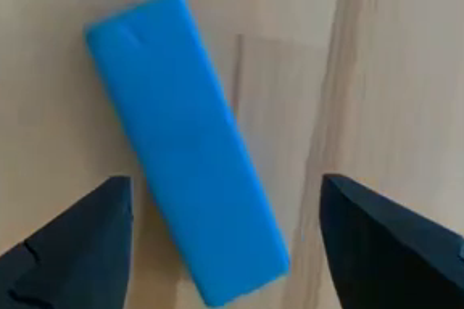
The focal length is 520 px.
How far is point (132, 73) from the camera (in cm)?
12.1
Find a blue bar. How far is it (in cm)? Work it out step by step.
Position in the image: (186, 145)
Endpoints: (129, 6), (251, 292)
Apparent size = √((251 − 129)² + (292 − 6)²) = 311 px
Actual size ≈ 7.6 cm
Distance = focal length × actual size ÷ apparent size = 520 × 7.6 ÷ 311 = 12.7 cm
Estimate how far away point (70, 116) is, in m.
0.13
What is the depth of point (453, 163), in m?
0.15
